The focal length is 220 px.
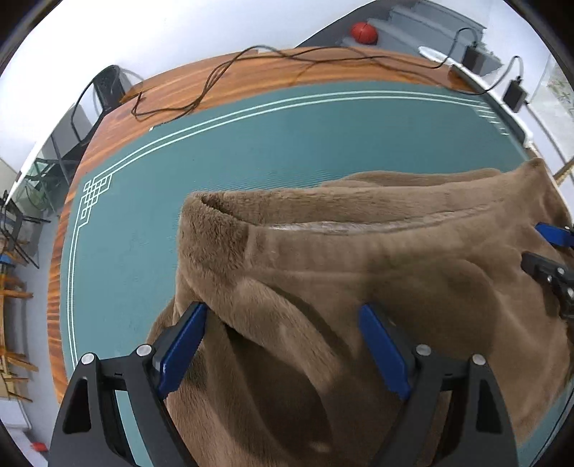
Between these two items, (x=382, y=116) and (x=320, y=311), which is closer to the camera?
(x=320, y=311)

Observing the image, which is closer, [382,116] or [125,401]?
[125,401]

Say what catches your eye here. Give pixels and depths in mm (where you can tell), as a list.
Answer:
- brown fleece garment [358, 259]: 114 mm
- wooden table [250, 75]: 267 mm
- thin dark cable [215, 72]
- teal mat [250, 151]: 199 mm
- red ball [363, 32]

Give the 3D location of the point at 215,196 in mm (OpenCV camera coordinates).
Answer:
(-38, -28, 120)

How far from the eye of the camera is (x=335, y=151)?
189mm

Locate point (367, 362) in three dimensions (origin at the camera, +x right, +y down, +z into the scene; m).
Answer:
(0.044, 0.061, 0.099)

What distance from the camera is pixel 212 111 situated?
0.234m

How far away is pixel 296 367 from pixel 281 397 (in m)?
0.021

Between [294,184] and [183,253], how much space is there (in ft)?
0.353

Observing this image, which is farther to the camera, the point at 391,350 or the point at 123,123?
the point at 123,123

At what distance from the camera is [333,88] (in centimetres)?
23.0

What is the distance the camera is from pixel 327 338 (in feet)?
0.343

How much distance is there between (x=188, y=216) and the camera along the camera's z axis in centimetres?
11.4

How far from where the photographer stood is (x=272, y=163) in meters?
0.191

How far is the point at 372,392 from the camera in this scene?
0.300 feet

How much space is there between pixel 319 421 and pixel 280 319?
0.221 feet

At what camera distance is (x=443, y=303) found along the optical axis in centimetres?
10.5

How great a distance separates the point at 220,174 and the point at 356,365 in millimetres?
185
